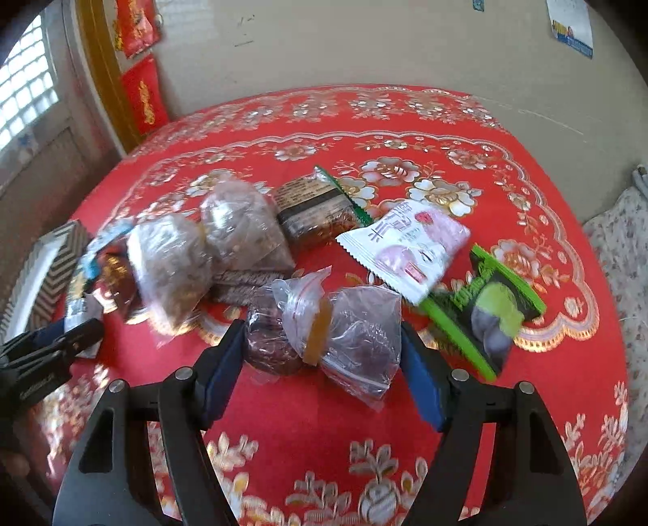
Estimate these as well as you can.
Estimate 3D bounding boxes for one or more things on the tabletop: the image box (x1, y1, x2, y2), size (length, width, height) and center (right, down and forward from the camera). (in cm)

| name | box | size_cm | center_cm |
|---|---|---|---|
| green black snack packet | [420, 245, 546, 381] | [5.9, 5.7, 3.1] | [8.9, 2.6, 11.3] |

